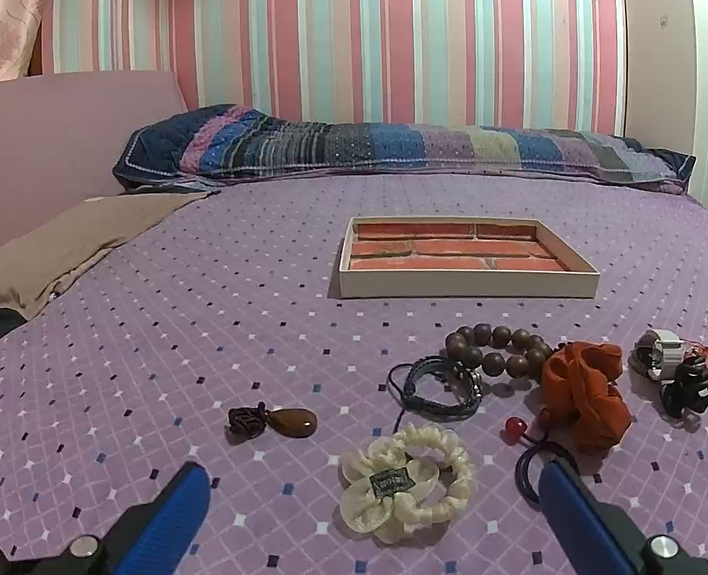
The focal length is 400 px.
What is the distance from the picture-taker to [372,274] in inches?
18.31

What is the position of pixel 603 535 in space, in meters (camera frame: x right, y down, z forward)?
(0.052, 0.050, 0.060)

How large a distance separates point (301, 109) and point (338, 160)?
744 millimetres

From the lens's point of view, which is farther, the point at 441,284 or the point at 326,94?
the point at 326,94

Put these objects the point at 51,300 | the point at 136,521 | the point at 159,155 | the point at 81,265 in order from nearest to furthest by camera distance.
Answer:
the point at 136,521
the point at 51,300
the point at 81,265
the point at 159,155

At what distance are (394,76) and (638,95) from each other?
122.7 centimetres

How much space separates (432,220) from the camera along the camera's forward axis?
67.4 centimetres

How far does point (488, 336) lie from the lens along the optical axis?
1.213 ft

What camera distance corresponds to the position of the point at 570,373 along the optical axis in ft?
0.80

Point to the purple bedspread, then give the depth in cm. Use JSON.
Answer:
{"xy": [175, 321], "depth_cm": 44.3}

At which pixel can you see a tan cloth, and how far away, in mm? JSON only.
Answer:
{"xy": [64, 249], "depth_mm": 688}

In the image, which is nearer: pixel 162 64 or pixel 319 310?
pixel 319 310

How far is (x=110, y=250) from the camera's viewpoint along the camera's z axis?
75.2 cm

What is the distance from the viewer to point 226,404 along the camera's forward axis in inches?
12.12

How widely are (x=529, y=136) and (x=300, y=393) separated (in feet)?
4.37

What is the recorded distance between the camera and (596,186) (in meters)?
1.16

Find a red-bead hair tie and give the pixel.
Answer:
(528, 445)

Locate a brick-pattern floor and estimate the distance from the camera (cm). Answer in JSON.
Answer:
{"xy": [466, 256], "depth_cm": 58.6}

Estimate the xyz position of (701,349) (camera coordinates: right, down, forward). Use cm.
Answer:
(39.5, 5.4, 32.7)

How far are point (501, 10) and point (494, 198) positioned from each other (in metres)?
1.32

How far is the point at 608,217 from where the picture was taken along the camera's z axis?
32.13 inches

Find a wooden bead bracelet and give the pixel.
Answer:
(498, 350)

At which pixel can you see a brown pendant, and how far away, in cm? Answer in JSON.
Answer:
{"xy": [276, 422], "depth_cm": 28.2}
